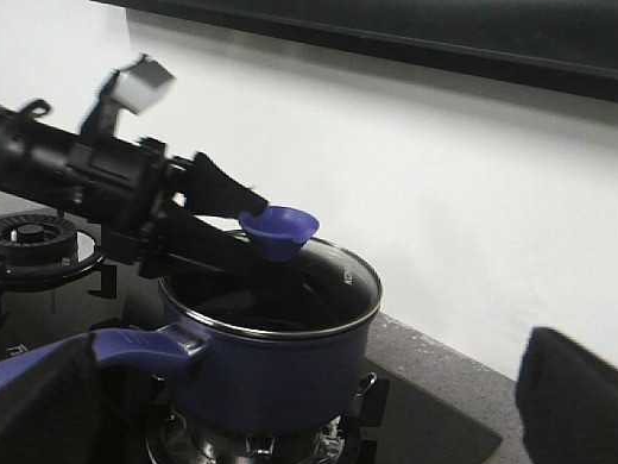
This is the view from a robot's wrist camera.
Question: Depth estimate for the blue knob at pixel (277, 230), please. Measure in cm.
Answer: Around 42.7 cm

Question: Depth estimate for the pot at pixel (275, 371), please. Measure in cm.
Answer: Around 39.0 cm

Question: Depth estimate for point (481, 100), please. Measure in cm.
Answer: Around 58.5 cm

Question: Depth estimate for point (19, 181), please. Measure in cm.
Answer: Around 38.7 cm

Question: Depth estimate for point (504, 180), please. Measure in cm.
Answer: Around 58.7 cm

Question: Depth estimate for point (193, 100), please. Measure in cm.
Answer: Around 87.4 cm

